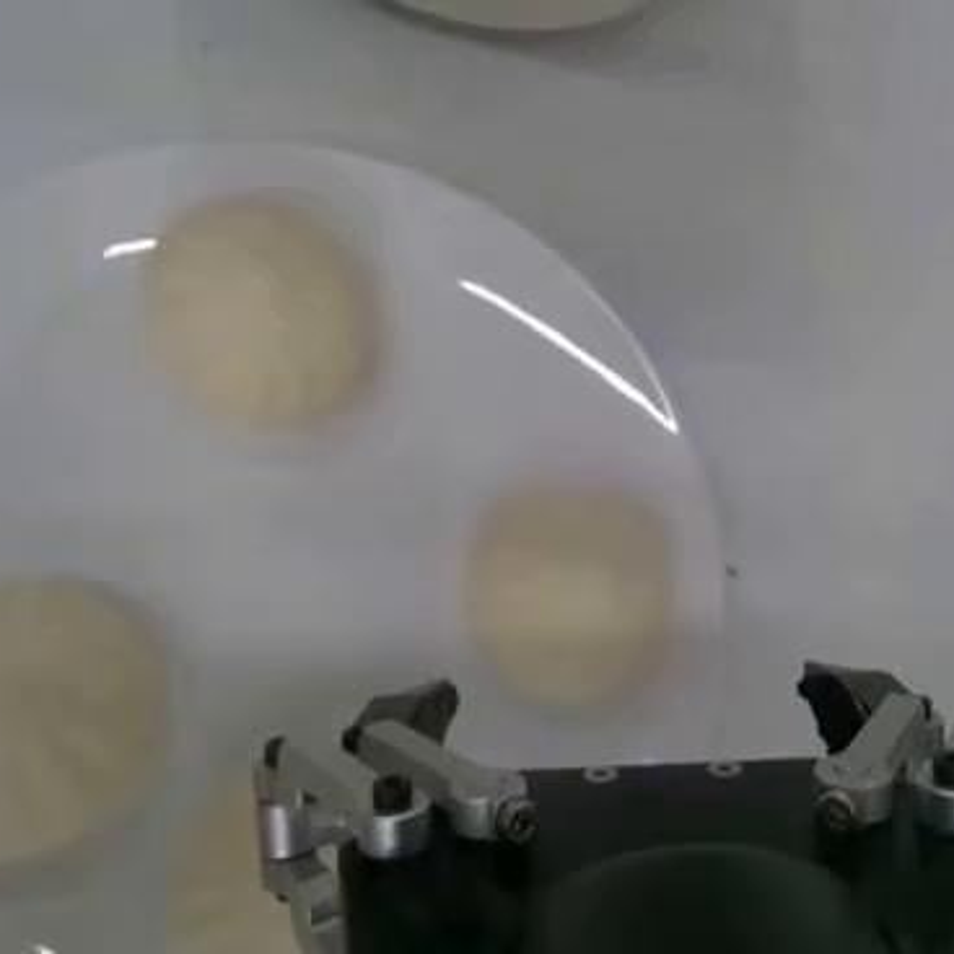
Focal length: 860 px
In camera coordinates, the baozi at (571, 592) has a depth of 346 mm.
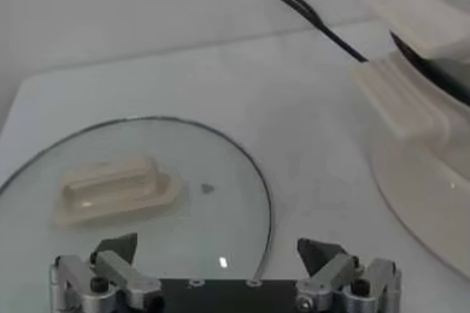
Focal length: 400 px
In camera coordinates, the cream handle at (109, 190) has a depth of 337 mm.
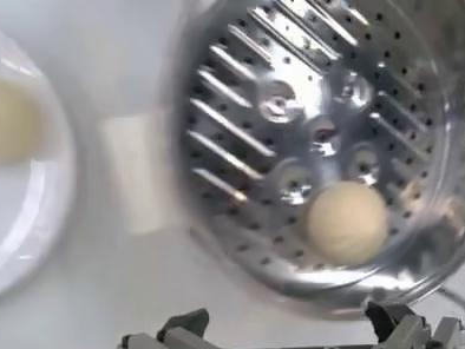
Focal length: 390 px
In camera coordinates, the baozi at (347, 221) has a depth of 333 mm.
